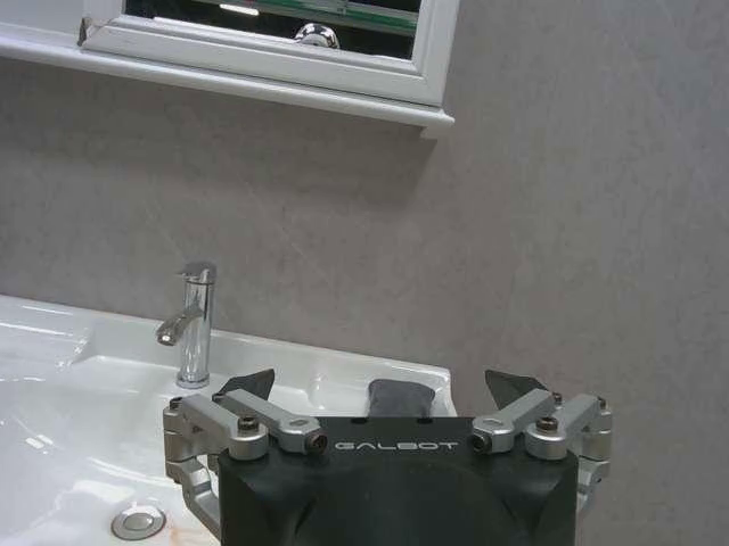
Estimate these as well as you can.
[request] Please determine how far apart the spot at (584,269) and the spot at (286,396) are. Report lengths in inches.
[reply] I'd say 20.2 inches.
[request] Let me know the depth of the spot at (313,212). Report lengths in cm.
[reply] 69.3 centimetres.
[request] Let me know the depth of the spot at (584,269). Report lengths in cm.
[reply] Approximately 70.2 centimetres.
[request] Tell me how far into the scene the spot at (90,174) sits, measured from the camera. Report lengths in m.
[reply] 0.689 metres from the camera.
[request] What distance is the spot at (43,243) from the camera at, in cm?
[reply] It's about 70.8 centimetres away.
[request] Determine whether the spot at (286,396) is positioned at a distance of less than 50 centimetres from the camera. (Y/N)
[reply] N
